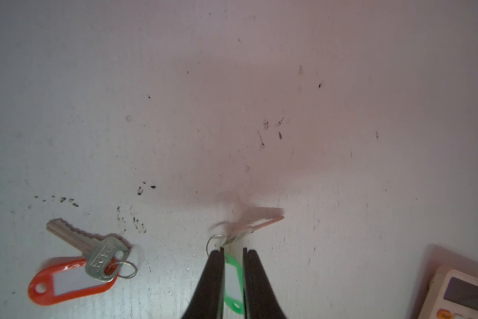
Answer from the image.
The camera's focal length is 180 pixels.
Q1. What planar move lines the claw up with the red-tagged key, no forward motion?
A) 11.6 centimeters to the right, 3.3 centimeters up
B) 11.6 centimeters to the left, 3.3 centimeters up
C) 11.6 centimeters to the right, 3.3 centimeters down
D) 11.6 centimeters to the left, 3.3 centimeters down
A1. D

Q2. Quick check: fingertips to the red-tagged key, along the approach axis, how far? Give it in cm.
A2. 0.8 centimeters.

